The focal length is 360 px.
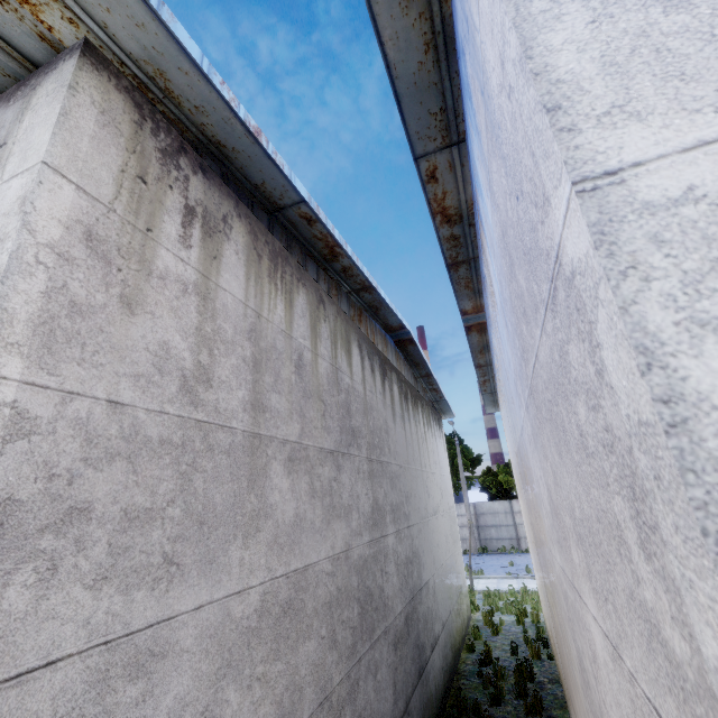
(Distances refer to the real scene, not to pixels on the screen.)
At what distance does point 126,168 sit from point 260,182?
1.69 meters

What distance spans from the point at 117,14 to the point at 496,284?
3853 mm

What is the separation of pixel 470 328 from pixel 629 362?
374 inches

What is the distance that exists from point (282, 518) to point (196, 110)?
162 inches

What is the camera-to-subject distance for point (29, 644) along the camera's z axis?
1.75 metres

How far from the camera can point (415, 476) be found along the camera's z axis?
986 centimetres

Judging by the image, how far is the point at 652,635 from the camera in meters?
1.00

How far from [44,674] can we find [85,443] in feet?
3.69

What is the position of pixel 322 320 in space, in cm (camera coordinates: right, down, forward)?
(-60, -63, 588)

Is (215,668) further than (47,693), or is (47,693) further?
(215,668)

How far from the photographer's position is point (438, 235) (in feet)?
18.5

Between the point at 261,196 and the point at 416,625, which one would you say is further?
the point at 416,625

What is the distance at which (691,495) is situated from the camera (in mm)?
636

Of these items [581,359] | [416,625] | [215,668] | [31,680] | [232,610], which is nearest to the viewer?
[581,359]

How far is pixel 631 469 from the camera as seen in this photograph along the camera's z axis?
90 cm

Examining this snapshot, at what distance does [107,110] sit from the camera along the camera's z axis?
2.75 m

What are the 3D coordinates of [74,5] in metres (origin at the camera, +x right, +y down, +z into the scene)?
(-2.00, -2.49, 2.52)

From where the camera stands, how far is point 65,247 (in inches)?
89.3

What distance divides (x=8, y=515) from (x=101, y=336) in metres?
1.11

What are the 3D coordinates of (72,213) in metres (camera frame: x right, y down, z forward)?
(-1.87, -0.95, 2.35)

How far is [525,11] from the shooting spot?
1146 mm

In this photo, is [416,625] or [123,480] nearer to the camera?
[123,480]

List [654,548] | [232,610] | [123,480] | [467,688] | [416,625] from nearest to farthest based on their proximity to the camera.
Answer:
[654,548] < [123,480] < [232,610] < [416,625] < [467,688]
